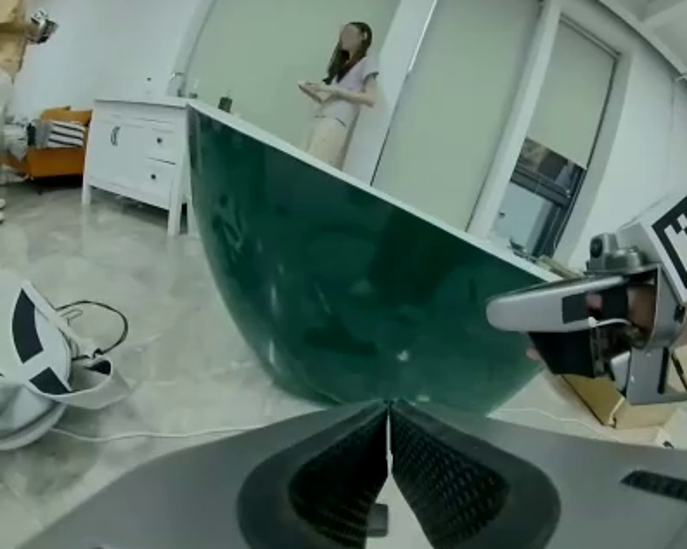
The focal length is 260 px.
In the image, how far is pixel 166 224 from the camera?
1.687 metres

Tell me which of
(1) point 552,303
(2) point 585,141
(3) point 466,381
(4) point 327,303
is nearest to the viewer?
(1) point 552,303

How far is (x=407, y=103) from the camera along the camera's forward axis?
1.635 metres

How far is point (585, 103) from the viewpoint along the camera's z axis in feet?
4.453

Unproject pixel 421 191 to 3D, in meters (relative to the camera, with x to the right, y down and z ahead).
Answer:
(0.565, -0.621, 1.821)

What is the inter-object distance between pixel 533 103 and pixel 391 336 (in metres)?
1.965

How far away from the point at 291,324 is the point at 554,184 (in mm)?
2323

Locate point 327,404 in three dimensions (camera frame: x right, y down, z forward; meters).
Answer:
(-0.051, 0.365, 0.699)

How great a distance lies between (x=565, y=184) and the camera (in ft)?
5.431

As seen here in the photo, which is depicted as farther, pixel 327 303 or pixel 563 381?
pixel 563 381

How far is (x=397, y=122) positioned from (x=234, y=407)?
190.9 centimetres

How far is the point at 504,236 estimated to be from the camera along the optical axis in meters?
1.947

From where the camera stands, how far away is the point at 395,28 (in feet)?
4.520

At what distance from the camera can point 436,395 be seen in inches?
25.23

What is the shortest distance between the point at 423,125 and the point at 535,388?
5.907 feet

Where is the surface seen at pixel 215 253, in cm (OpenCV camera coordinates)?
(-26.9, -4.3, 53.4)

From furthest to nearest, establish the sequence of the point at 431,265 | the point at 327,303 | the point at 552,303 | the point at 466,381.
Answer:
the point at 466,381
the point at 327,303
the point at 431,265
the point at 552,303

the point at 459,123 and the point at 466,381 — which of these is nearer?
the point at 466,381

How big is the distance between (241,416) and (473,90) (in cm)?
224.2

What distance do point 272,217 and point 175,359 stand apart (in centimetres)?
57.5

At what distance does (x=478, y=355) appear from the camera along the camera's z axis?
1.827 ft

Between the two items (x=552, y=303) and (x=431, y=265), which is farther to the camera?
(x=431, y=265)

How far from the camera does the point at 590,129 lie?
141.9 cm
